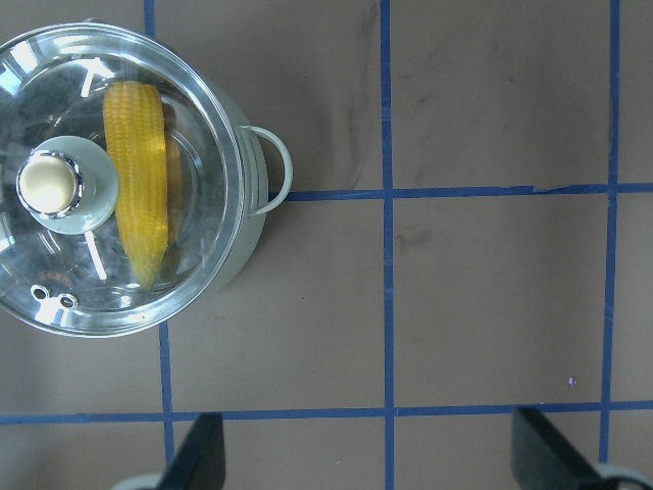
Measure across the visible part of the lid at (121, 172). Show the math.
Actual size ≈ 23.6 cm
Opposite edges: (121, 29), (121, 334)
Size in the image = 334 - 29 = 305 px
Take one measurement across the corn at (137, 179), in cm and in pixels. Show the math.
Actual size ≈ 16.6 cm
Opposite edges: (130, 82), (146, 288)
Size in the image = √((146 - 130)² + (288 - 82)²) = 207 px
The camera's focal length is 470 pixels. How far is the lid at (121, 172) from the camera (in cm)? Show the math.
Distance = focal length × actual size / size in the image = 470 × 23.6 / 305 = 36.4 cm
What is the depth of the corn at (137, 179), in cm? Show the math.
Distance = focal length × actual size / size in the image = 470 × 16.6 / 207 = 37.7 cm
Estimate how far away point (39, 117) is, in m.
0.396
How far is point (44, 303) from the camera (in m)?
0.379
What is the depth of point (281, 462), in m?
0.523
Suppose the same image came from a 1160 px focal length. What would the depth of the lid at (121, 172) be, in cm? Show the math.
Distance = focal length × actual size / size in the image = 1160 × 23.6 / 305 = 89.8 cm
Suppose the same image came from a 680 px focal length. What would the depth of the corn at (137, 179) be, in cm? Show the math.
Distance = focal length × actual size / size in the image = 680 × 16.6 / 207 = 54.5 cm
